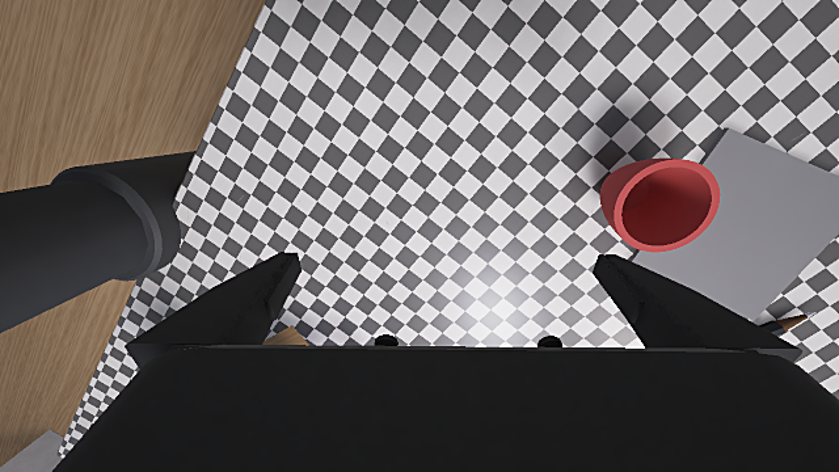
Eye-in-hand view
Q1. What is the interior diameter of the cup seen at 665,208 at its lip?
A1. About 4.3 centimetres.

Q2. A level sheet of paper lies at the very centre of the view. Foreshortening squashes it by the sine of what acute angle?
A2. About 69°.

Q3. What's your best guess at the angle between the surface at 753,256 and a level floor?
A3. About 0°.

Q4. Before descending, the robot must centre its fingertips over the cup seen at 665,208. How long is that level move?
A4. About 11.2 centimetres.

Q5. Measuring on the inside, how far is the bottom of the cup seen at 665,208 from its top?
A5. About 4.0 centimetres.

